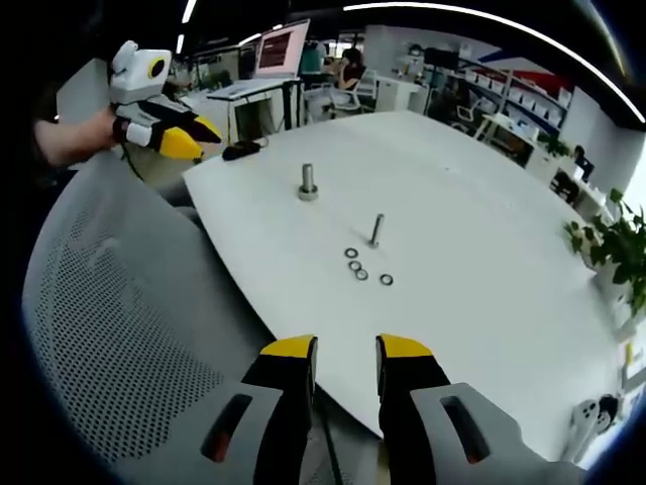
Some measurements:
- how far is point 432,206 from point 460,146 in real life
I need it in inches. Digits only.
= 21.2
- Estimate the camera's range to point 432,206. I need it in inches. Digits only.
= 15.6
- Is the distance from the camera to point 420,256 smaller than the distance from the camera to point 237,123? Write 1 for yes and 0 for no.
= 1
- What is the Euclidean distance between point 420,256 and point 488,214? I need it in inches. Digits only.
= 9.8
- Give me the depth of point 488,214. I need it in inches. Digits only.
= 15.7
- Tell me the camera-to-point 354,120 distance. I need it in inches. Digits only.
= 29.7
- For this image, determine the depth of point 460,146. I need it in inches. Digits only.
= 27.7
